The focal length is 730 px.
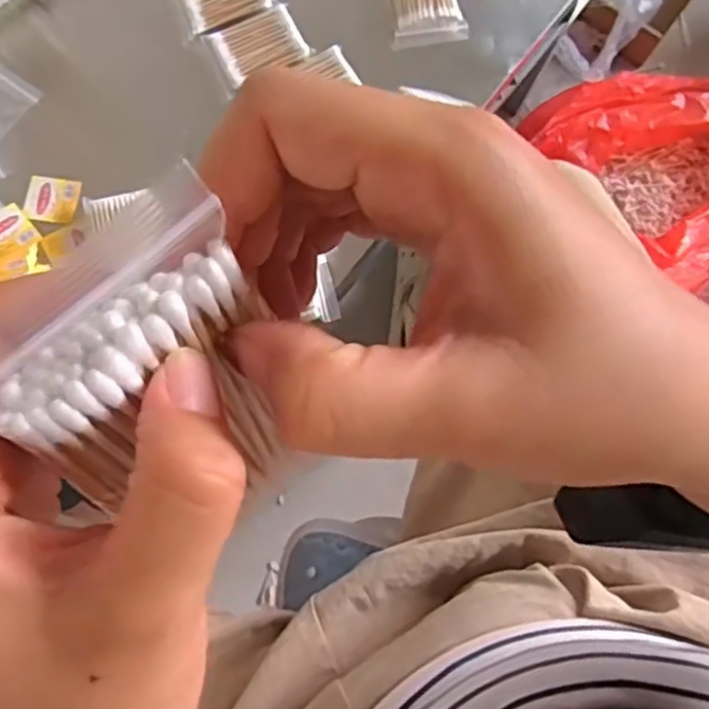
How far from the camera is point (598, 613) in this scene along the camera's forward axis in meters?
0.41

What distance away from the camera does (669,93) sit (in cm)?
104.7

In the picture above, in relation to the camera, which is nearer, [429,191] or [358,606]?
[429,191]

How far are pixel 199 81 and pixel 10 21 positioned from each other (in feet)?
0.62

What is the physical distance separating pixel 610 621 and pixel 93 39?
632 mm

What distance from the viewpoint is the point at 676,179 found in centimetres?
105.4

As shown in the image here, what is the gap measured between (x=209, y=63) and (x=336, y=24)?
5.02 inches

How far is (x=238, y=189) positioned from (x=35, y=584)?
86 mm

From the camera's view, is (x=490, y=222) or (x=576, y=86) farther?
(x=576, y=86)

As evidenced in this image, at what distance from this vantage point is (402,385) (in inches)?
5.60

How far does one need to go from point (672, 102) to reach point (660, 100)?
16mm

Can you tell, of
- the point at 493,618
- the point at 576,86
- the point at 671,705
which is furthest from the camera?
the point at 576,86

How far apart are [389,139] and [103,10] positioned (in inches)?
25.01

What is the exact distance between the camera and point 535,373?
0.14 m

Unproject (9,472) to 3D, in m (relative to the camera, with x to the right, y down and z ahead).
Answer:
(-0.074, 0.025, 0.156)

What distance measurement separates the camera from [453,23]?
63.5 cm

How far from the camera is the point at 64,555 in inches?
5.74

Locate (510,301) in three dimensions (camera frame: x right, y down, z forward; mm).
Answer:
(31, -11, 145)

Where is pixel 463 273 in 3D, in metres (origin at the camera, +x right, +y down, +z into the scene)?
(0.022, -0.017, 0.147)

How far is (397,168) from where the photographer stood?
141 millimetres

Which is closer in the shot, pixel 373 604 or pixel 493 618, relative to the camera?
pixel 493 618

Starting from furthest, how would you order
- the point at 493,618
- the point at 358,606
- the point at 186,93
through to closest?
the point at 186,93 → the point at 358,606 → the point at 493,618

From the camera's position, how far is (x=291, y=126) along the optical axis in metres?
0.14
